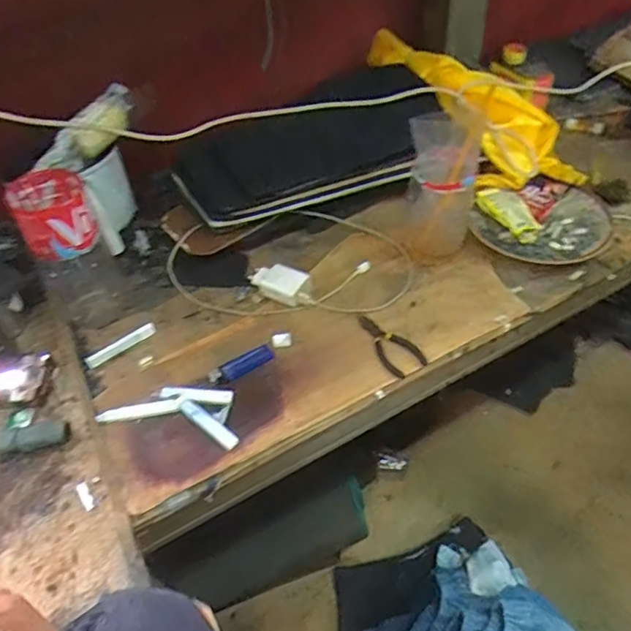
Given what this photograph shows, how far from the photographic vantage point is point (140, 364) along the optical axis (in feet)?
2.21

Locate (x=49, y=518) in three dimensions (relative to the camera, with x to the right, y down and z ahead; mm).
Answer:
(-261, 199, 532)

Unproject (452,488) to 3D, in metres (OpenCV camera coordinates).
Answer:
(0.342, 0.432, 1.351)

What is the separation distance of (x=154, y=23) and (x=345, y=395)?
1.547 ft

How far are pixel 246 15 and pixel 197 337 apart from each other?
494 millimetres

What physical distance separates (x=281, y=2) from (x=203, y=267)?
1.601ft

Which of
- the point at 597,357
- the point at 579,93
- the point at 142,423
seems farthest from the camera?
the point at 597,357

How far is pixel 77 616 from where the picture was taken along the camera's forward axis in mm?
474

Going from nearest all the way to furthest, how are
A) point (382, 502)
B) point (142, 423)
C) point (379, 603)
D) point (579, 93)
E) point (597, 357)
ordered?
point (142, 423) < point (579, 93) < point (379, 603) < point (382, 502) < point (597, 357)

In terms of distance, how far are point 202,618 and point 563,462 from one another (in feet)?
3.92

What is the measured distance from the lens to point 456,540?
4.126ft

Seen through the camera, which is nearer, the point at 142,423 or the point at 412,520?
the point at 142,423

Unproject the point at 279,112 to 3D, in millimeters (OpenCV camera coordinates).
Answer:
(-57, -323, 864)

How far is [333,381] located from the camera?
64.5 cm

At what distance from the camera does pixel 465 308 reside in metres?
0.70

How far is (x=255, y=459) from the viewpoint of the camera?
0.59m

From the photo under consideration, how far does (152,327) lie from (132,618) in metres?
0.35

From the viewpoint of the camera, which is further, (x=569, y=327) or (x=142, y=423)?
(x=569, y=327)

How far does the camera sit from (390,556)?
126.9 cm

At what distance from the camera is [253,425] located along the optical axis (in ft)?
1.97

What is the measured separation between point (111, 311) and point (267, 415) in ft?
0.94

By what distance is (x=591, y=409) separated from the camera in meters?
1.49

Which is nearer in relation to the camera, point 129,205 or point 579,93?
point 129,205
